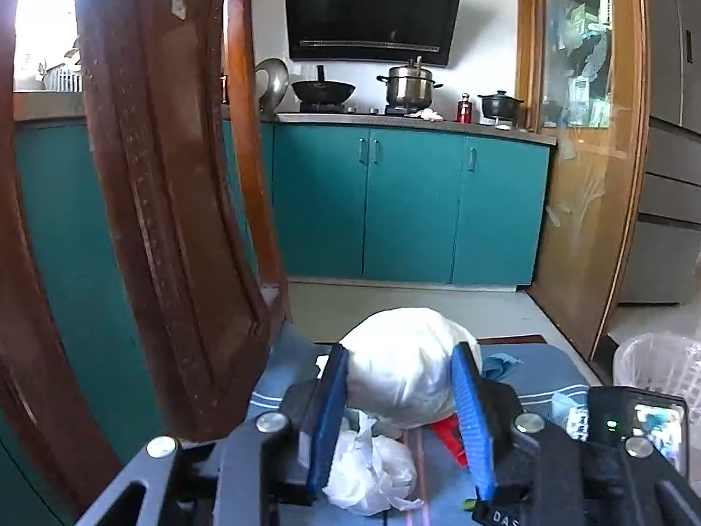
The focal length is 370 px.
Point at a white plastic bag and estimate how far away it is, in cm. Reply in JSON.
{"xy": [398, 372], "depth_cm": 11.3}
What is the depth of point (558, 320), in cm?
152.5
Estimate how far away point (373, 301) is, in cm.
163.3
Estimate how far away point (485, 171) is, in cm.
162.0
